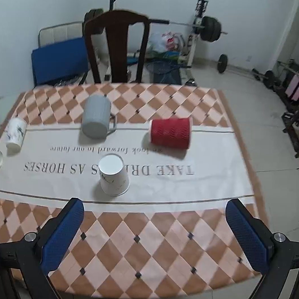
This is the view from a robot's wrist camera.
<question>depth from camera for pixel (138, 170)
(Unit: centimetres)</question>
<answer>43.9 cm</answer>
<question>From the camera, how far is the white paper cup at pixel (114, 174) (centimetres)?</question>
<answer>33.5 cm</answer>
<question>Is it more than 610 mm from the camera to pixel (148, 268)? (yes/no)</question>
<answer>No</answer>
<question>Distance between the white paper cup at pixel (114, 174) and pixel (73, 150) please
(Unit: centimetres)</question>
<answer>19.5 cm</answer>
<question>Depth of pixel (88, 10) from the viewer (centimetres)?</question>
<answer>157.2 cm</answer>
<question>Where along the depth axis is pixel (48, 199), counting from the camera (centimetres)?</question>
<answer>37.1 cm</answer>
